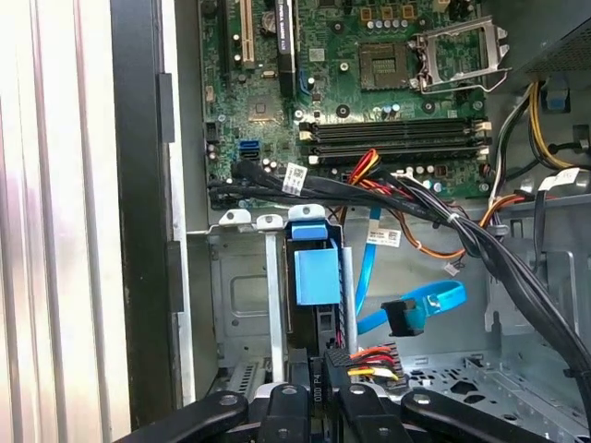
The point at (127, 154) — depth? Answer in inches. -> That's 6 inches.
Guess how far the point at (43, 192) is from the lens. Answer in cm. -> That's 33 centimetres.
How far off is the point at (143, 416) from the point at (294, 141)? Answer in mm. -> Looks like 233 millimetres.
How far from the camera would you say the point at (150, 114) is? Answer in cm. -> Approximately 16 centimetres.
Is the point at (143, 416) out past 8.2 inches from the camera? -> no
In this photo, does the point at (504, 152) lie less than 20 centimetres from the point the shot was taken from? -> no
